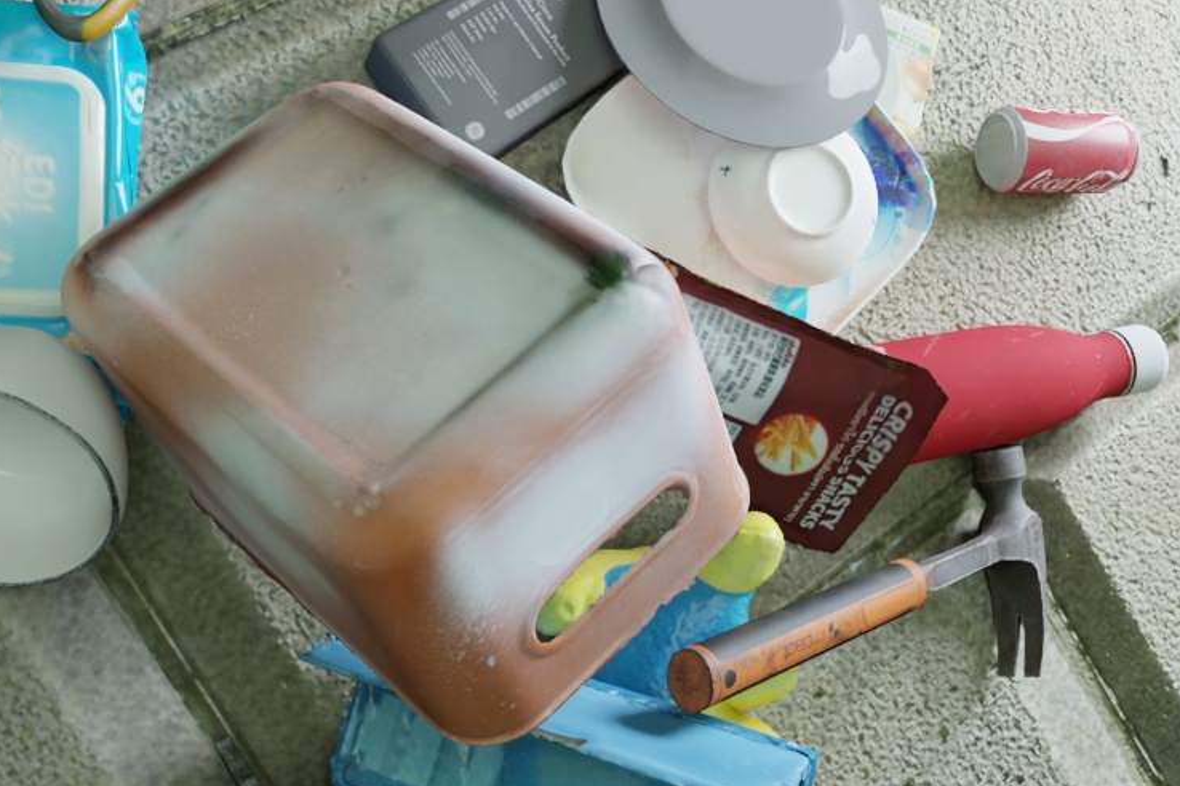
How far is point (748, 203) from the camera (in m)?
0.833
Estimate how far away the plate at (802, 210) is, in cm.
82.6
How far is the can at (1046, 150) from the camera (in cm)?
93.7
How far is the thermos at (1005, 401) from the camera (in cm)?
88.3
